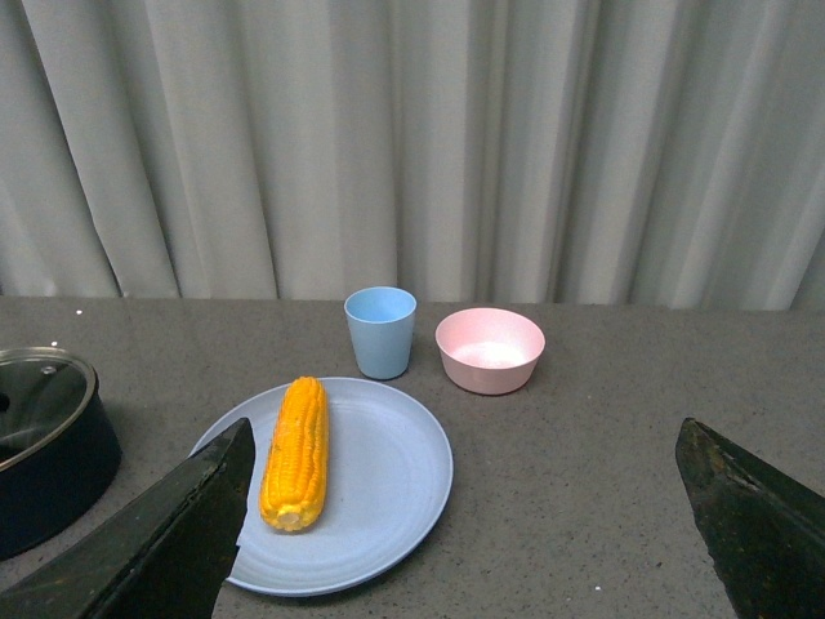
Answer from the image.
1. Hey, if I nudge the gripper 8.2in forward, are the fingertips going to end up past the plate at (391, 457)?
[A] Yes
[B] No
[B]
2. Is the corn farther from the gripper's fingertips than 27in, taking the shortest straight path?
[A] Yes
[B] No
[B]
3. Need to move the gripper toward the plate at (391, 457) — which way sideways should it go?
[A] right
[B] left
[B]
